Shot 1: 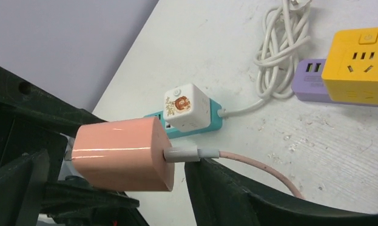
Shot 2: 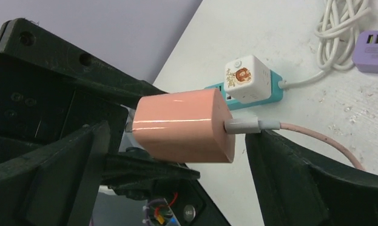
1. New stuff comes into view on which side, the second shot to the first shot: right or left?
right
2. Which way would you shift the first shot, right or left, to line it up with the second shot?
right
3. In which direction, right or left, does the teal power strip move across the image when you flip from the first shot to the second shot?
right
